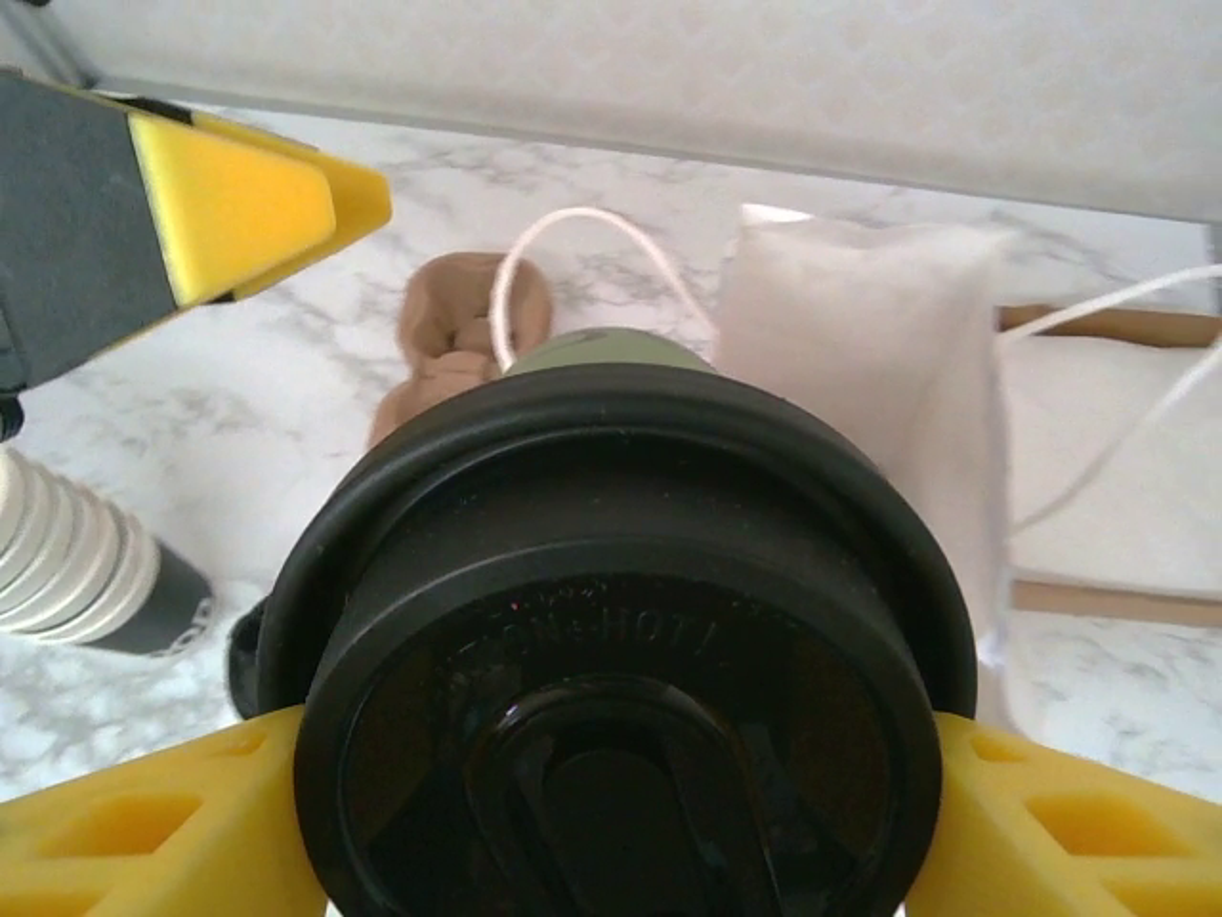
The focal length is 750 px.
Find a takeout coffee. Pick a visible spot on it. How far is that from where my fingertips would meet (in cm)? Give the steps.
Where the fingertips would meet: at (615, 754), depth ≈ 9.3 cm
Takeout coffee: at (611, 633), depth ≈ 7.2 cm
Ahead = object depth − fingertip depth = 7.2 − 9.3 = -2.1 cm
Right of the fingertips ≈ 0.0 cm
Down from the fingertips ≈ -2.0 cm
Straight-line distance = √(ahead² + right² + down²) = √((-2.1)² + 0.0² + (-2.0)²) = 2.9 cm
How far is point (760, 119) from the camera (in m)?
0.67
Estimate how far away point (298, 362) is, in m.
0.63
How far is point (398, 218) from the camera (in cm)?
69.3
